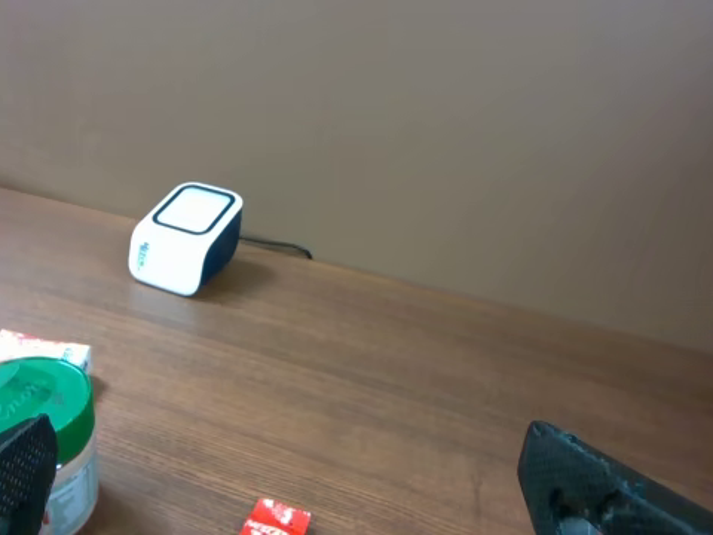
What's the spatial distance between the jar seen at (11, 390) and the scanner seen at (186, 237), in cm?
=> 28.6 cm.
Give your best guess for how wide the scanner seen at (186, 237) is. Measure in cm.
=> 10.2 cm.
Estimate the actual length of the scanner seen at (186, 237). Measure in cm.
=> 14.6 cm.
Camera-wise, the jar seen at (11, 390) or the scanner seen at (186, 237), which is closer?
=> The jar.
